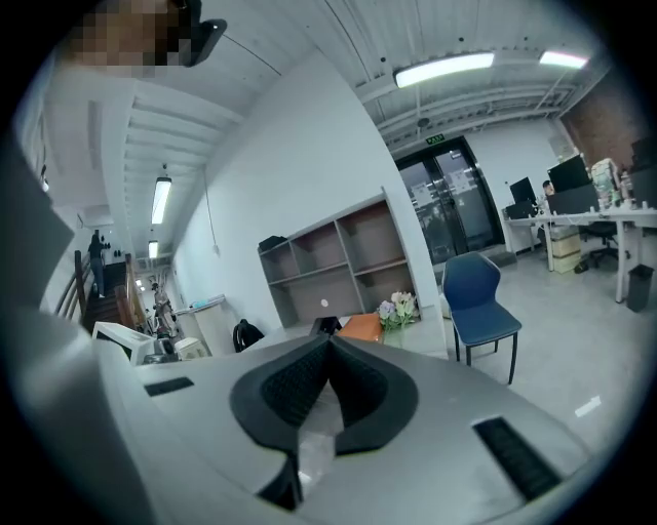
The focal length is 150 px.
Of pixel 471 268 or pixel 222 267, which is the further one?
pixel 222 267

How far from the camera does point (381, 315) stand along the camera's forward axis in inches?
25.10

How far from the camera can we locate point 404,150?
2.490 meters

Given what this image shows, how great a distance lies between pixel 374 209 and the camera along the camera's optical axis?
71.9 cm

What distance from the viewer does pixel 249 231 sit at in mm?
1207

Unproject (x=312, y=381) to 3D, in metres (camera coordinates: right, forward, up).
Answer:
(-0.011, 0.080, -0.078)

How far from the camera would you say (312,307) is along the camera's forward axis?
101.3cm

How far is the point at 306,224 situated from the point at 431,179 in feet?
10.138

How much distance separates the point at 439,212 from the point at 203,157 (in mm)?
4072

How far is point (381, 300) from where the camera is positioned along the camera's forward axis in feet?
2.583

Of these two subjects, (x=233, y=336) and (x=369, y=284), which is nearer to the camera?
(x=369, y=284)

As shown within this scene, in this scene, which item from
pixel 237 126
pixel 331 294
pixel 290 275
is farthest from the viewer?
pixel 237 126

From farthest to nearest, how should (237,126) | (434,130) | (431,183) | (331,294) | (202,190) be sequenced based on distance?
(431,183) > (434,130) > (202,190) > (237,126) > (331,294)

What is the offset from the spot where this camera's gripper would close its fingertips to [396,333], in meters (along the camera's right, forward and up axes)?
(0.280, 0.456, -0.263)

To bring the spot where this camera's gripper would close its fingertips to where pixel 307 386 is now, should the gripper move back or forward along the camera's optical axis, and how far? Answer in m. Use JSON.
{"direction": "back", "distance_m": 0.032}

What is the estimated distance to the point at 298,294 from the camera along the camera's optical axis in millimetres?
1057

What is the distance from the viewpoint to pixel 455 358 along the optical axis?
0.895 metres

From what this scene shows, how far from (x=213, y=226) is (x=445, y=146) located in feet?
14.145

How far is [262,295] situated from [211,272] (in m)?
1.089

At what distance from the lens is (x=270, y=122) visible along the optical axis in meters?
0.966

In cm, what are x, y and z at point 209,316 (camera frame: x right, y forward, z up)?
(-121.5, 126.7, -60.4)

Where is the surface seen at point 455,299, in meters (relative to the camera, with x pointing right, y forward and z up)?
(0.916, 0.921, -0.316)

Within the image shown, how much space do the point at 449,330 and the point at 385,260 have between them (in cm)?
128.2

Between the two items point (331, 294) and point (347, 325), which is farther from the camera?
point (331, 294)

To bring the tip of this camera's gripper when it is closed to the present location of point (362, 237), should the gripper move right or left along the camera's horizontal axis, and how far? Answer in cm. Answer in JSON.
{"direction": "right", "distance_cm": 17.8}

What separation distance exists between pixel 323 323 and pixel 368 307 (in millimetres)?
237

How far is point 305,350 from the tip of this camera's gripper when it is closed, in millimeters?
27
